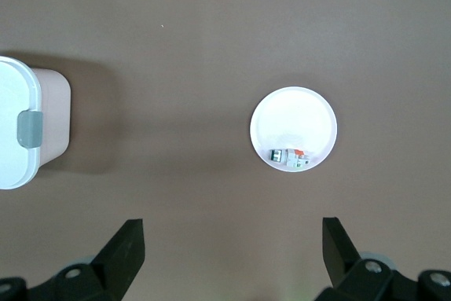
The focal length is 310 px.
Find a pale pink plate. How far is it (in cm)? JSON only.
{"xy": [295, 117], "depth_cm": 66.2}
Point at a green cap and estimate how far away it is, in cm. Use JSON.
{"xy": [274, 156], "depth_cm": 64.8}
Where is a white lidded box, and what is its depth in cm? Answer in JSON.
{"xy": [16, 93], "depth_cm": 51.9}
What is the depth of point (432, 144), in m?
0.661
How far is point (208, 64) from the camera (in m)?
0.656
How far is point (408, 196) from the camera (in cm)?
67.7
